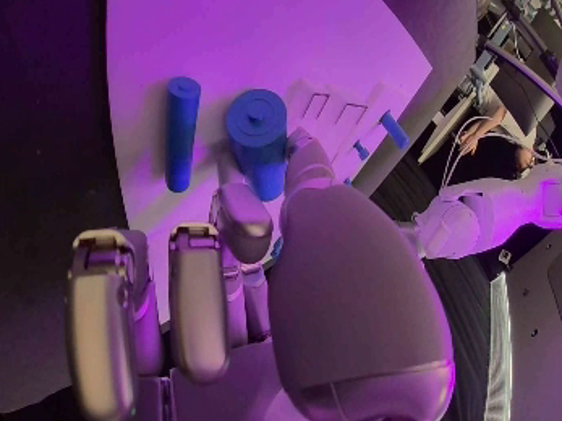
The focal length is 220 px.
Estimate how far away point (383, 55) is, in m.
0.167
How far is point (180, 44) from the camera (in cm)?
7.4
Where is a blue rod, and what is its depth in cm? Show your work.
Position in the image: (182, 131)
Edge pixels: (178, 192), (184, 78)
Size in the image = sqrt((184 - 178)^2 + (192 - 78)^2) = 114 px
True size: about 4.8 cm
Depth = focal length * true size / size in the image = 220 * 4.8 / 114 = 9.3 cm
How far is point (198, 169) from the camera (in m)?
0.131
